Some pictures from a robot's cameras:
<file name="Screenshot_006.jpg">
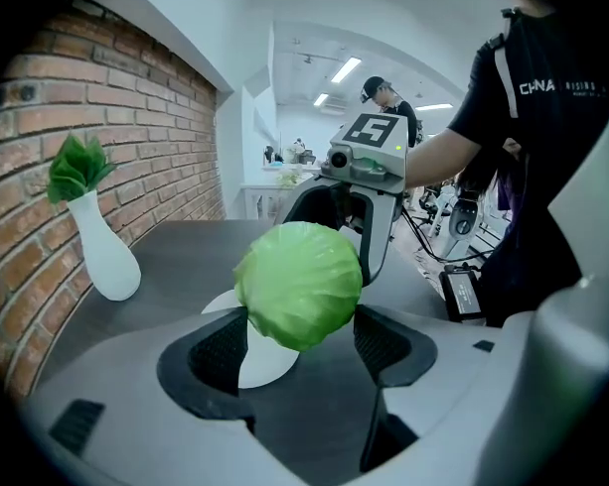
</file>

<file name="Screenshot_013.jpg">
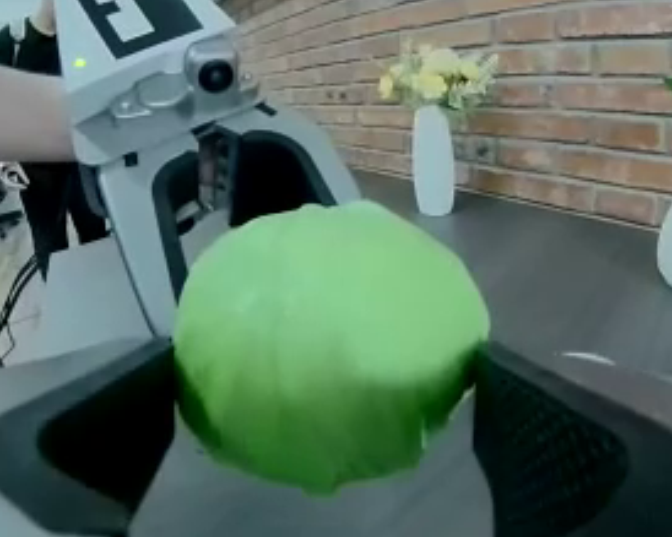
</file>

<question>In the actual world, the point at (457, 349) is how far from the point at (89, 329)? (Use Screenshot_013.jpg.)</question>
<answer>55.0 cm</answer>
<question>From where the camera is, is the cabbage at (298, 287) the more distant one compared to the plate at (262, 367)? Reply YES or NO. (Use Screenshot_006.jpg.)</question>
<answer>NO</answer>
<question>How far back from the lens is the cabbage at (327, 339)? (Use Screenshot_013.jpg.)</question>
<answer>7.9 cm</answer>
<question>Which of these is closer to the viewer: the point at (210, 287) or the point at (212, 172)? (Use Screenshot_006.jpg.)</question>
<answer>The point at (210, 287)</answer>
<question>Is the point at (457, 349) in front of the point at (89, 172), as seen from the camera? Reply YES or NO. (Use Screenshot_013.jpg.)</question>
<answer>YES</answer>
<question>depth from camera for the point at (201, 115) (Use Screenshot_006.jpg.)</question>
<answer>60.5 cm</answer>
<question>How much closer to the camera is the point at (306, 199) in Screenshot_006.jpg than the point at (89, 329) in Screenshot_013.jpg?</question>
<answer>30.8 cm</answer>
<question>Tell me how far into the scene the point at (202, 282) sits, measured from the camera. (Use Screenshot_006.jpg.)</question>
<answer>26.0 cm</answer>
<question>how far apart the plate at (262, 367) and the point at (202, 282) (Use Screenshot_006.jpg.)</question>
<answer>19.9 cm</answer>
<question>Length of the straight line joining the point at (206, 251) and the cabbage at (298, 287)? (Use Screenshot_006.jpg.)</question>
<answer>36.2 cm</answer>
